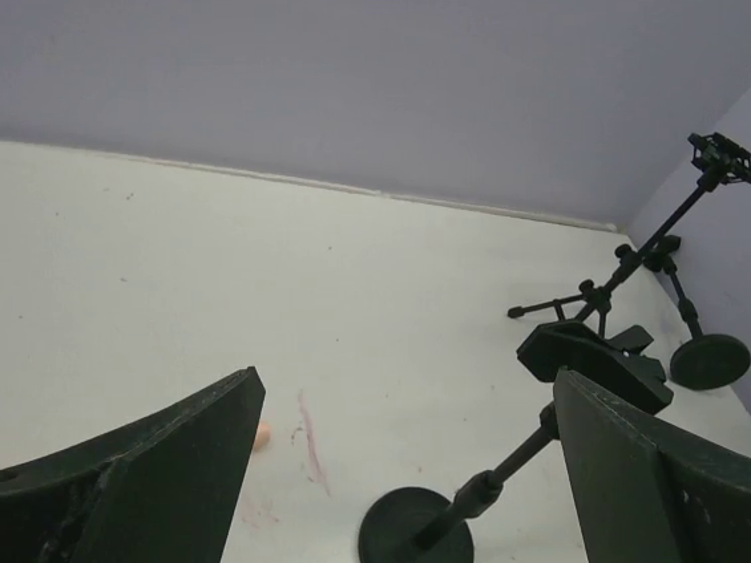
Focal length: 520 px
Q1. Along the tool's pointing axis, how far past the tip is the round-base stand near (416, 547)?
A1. 59mm ahead.

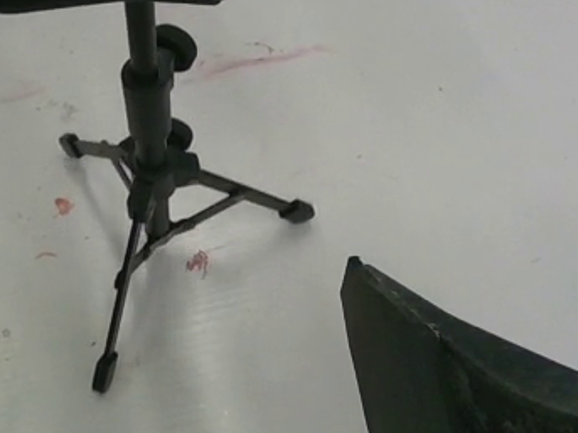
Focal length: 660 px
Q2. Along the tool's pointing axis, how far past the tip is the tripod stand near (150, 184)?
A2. 97mm ahead.

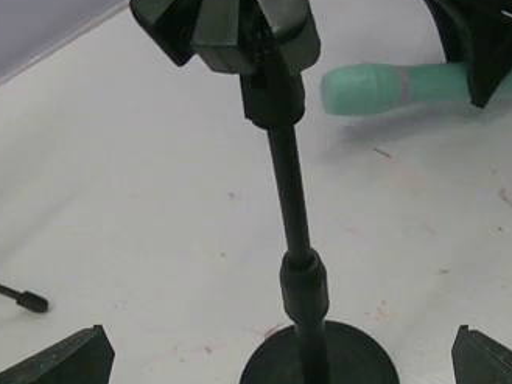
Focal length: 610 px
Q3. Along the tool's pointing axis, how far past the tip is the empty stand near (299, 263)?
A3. 111mm ahead.

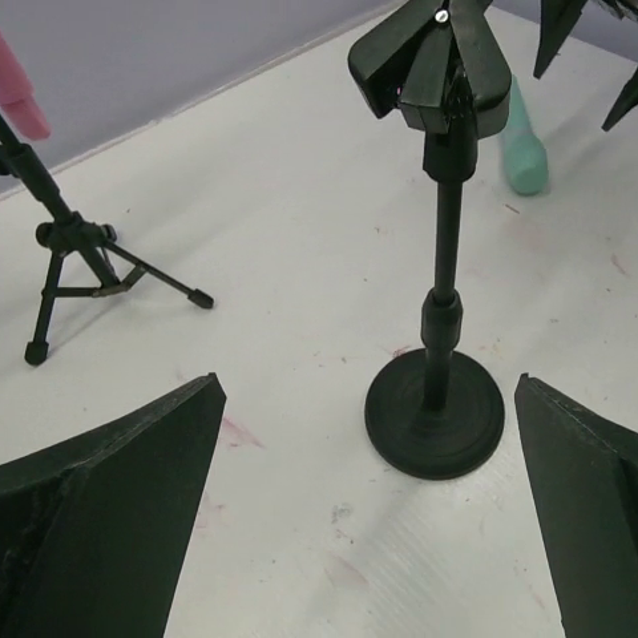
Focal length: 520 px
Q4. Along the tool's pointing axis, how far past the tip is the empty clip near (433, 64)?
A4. 81mm ahead.

